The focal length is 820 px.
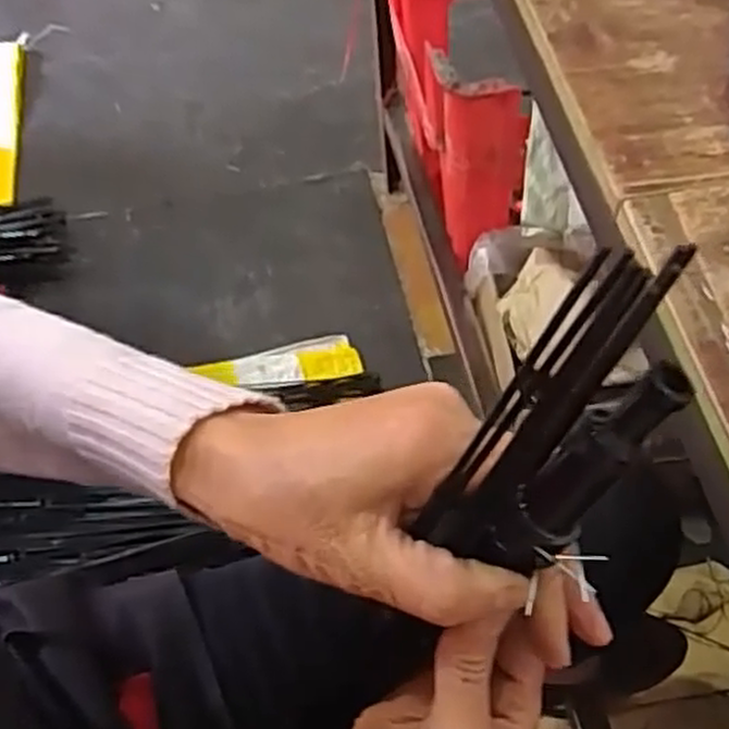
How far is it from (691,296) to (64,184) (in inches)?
54.11

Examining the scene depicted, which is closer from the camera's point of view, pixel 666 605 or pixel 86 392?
pixel 86 392

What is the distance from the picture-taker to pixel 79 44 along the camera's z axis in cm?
180.9

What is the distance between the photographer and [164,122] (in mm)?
1708

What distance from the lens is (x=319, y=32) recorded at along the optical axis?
72.47 inches

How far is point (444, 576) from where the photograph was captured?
0.779 ft

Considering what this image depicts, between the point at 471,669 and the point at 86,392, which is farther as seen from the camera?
the point at 86,392

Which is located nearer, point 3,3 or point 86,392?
point 86,392

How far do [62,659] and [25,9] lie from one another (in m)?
1.728

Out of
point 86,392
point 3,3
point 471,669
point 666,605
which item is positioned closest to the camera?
point 471,669

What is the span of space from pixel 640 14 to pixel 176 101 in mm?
1280

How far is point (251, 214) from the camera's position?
159.7 cm

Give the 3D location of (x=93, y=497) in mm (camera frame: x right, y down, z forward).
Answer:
(-351, 185, 1119)

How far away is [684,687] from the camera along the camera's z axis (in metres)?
0.948

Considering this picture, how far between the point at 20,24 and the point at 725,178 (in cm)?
167.6

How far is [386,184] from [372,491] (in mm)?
1361

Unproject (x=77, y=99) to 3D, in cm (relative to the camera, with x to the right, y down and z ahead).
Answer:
(-51.1, -46.1, 172.4)

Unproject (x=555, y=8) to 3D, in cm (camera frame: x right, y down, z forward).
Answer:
(13.5, -23.5, 60.3)

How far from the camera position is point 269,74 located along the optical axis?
1.770 metres

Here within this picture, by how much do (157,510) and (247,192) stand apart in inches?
27.01

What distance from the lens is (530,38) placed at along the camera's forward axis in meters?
0.598

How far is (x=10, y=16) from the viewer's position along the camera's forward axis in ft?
6.126

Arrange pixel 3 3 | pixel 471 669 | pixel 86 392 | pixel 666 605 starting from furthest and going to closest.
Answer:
pixel 3 3
pixel 666 605
pixel 86 392
pixel 471 669
